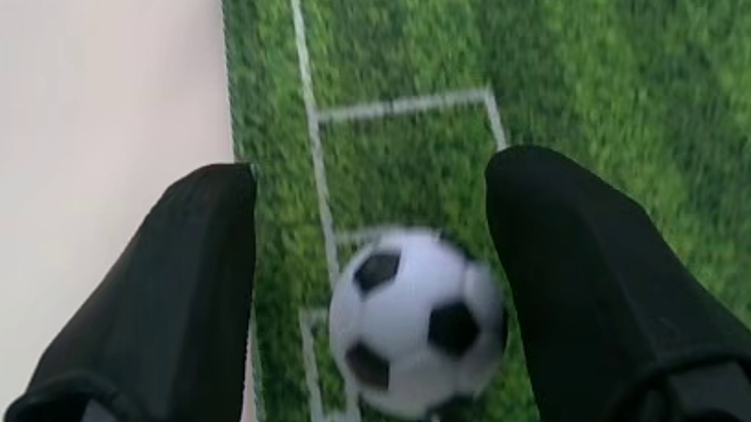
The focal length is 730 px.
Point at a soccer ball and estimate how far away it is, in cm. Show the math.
Location: (415, 319)
Opposite edges: (338, 273), (492, 378)
Size in the image = sqrt((492 - 338)**2 + (378 - 273)**2) = 186 px
Physical size ~ 2.4 cm
Distance = focal length * physical size / size in the image = 730 * 2.4 / 186 = 9.4 cm
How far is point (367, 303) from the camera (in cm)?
9.1
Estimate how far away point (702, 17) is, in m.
0.13
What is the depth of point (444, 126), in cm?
12.1
